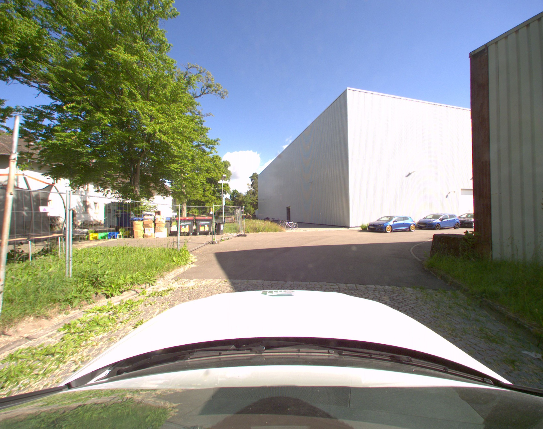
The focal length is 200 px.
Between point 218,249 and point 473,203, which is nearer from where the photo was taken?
point 473,203

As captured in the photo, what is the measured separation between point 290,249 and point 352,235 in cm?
661

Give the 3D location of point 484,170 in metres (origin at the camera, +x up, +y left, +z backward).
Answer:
(1.09, -5.45, -5.29)

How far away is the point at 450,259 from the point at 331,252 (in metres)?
3.51

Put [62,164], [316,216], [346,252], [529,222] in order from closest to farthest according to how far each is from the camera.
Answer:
[529,222] < [346,252] < [62,164] < [316,216]

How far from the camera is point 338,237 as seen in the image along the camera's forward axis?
12.5 meters

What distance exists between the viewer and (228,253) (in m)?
8.15

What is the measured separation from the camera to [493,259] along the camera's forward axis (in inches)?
183

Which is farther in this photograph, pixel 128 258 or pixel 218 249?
pixel 218 249

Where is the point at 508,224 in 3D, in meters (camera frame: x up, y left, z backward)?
(-0.27, -5.54, -4.82)

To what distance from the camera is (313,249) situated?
8537 mm

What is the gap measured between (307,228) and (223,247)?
14301 millimetres

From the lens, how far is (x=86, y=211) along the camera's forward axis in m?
31.2

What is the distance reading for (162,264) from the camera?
17.9 ft

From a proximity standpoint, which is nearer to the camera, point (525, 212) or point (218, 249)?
point (525, 212)

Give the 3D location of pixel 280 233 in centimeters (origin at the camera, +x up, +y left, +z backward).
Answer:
(-157, -38, -1587)

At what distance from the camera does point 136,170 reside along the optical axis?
1492cm

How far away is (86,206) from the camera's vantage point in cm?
3120

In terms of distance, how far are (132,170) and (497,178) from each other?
18.8 meters

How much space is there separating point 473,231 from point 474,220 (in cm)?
35

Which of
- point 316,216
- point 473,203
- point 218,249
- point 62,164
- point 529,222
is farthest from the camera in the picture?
point 316,216

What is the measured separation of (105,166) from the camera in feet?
49.7

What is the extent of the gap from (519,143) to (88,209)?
1725 inches
